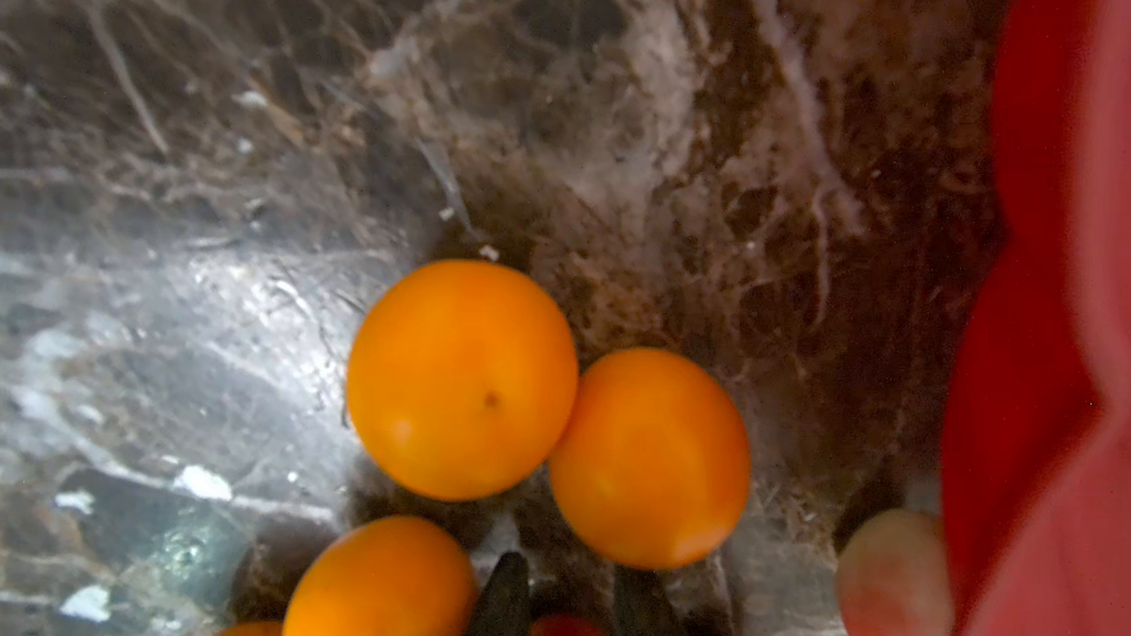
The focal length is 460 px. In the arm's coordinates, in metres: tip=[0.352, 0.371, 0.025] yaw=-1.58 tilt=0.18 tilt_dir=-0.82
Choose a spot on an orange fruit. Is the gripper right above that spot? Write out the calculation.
Orange fruit: pixel (465, 354)
Where the gripper would land: (567, 537)
Gap right in the picture ≈ -0.017 m
Gap up in the picture ≈ 0.057 m
Picture right, in the arm's axes = (cos(yaw), sin(yaw)) = (cos(-1.58), sin(-1.58)) = (-0.009, -1.000)
Picture up, in the arm's axes = (-sin(yaw), cos(yaw)) = (1.000, -0.009)
Move = gap right · picture right + gap up · picture up = -0.017 · (-0.009, -1.000) + 0.057 · (1.000, -0.009) = (0.057, 0.016) m
Goal = tip + move = (0.352, 0.371) + (0.057, 0.016) = (0.409, 0.387) m
Distance to move = √(0.057² + 0.016²) = 0.059 m
Lined up (within 0.02 m)? 0.059 ≥ 0.02, so no
